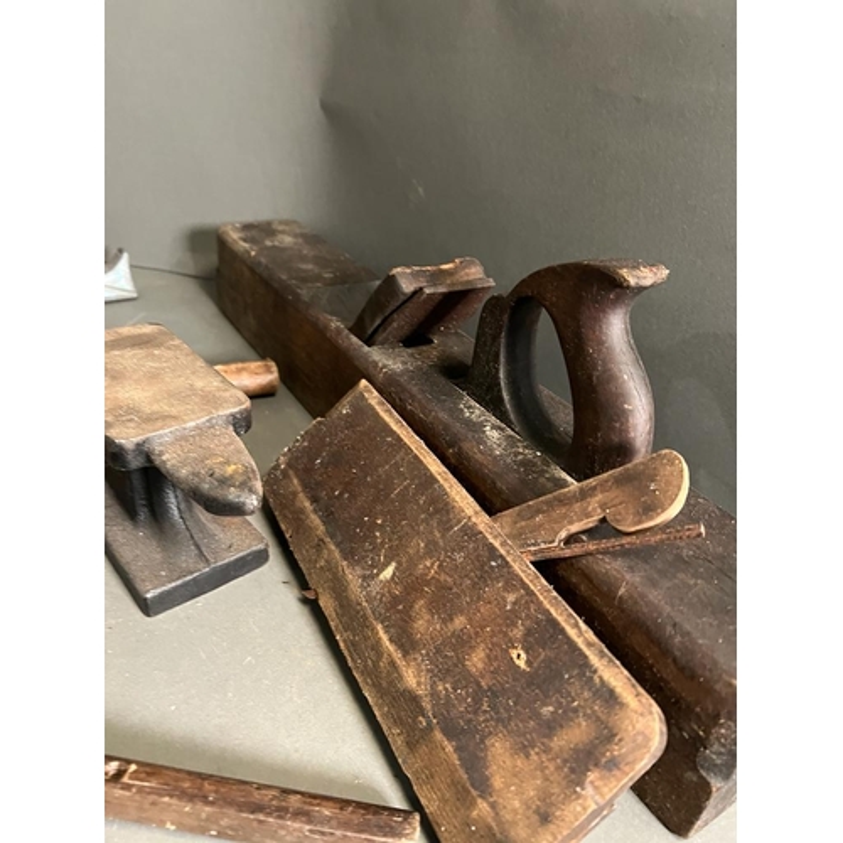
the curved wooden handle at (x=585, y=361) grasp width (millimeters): 110
